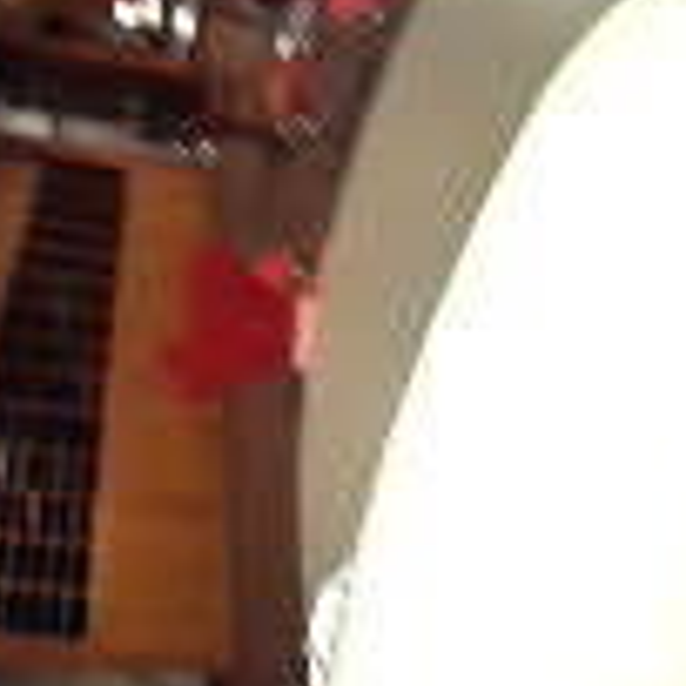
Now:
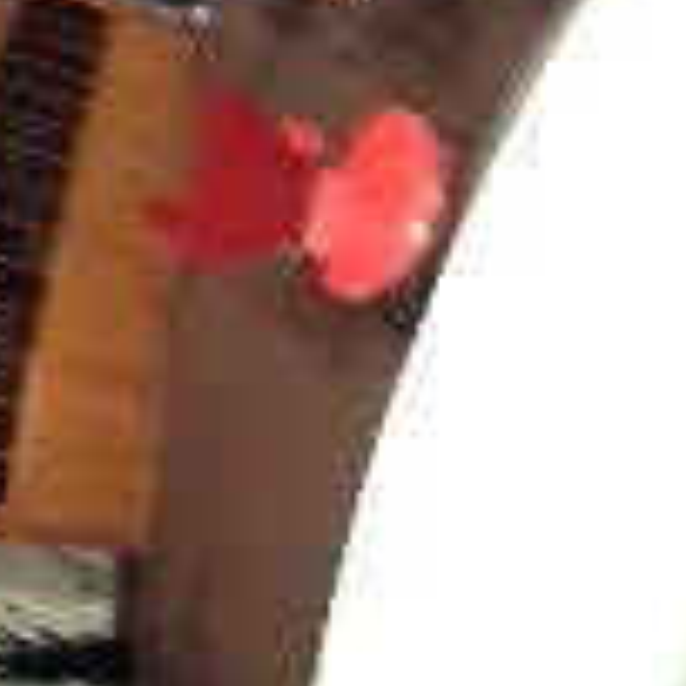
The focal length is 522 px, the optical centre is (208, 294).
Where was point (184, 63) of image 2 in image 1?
[200, 205]
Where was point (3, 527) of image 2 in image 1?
[89, 661]
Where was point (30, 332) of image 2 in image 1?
[94, 476]
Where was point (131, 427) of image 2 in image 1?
[200, 551]
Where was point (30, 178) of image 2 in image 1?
[76, 332]
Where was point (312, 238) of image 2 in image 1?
[299, 356]
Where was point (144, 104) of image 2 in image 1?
[170, 246]
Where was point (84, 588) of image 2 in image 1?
out of view
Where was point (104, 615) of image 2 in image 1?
out of view
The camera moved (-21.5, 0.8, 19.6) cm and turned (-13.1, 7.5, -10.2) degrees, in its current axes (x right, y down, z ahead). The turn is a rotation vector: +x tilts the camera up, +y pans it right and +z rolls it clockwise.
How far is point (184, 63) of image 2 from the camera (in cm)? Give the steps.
Match in image 1: (200, 205)
Lens distortion: too large to triangulate
Depth: about 421.2 cm
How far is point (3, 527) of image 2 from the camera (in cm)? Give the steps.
Match in image 1: (89, 661)
Lens distortion: too large to triangulate
Depth: about 260.8 cm
